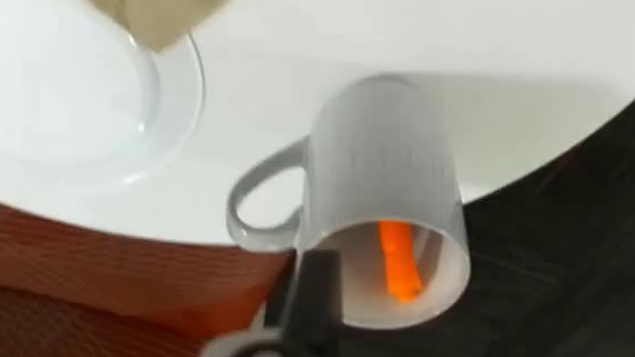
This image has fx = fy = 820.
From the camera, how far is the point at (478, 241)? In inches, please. 64.1 inches
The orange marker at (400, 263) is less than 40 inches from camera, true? yep
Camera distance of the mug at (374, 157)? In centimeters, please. 42.5 centimeters
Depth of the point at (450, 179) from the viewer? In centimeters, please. 43.7 centimeters
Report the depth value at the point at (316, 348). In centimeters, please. 12.7 centimeters
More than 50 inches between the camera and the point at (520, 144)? nope
